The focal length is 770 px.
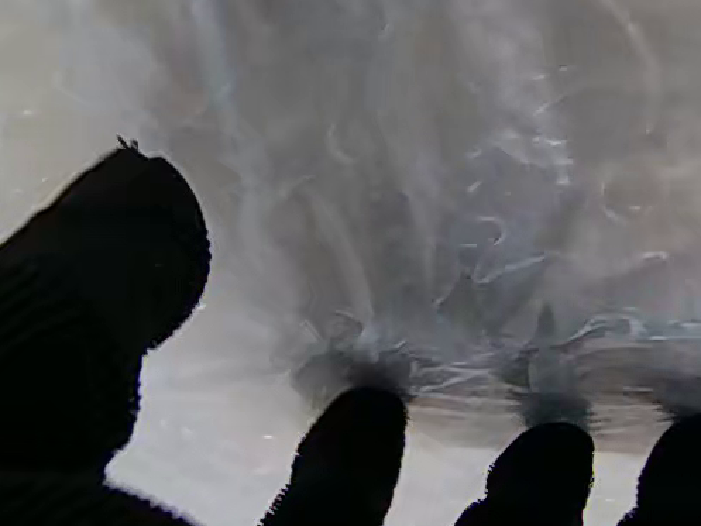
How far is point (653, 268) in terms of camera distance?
0.113 metres

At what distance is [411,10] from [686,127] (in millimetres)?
38

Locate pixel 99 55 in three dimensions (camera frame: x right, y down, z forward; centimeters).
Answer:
(-3.6, -3.0, 11.2)

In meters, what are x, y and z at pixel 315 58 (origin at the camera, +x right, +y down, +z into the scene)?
(-0.005, -0.028, 0.104)

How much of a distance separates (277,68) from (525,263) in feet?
0.156

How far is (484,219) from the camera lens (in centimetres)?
11.3

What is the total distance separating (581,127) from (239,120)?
4.8 centimetres

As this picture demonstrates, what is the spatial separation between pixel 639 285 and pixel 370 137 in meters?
0.048

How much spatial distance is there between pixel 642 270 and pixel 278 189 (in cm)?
5.7

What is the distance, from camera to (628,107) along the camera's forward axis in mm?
93

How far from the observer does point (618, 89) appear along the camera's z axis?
0.297 ft

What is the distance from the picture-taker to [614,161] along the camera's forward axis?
0.327ft

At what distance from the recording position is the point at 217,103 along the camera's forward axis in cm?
11.0

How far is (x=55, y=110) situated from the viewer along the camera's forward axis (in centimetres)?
12.0

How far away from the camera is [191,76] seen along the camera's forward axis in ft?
0.365

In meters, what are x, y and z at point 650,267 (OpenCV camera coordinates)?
(0.045, 0.001, 0.112)

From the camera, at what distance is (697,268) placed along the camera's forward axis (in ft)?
0.363
